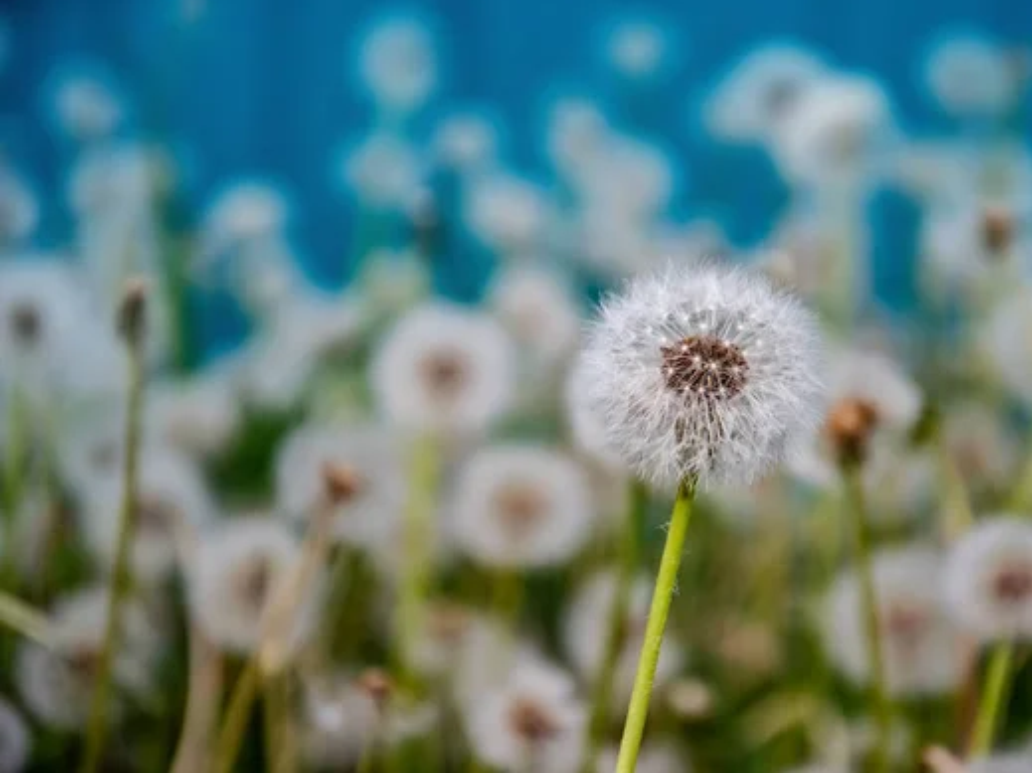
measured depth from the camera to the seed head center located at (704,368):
395 millimetres
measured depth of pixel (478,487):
677 millimetres
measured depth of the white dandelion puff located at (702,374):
395 millimetres
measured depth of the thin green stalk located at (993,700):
512 millimetres
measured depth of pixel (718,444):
387 millimetres
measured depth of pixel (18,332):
649 millimetres
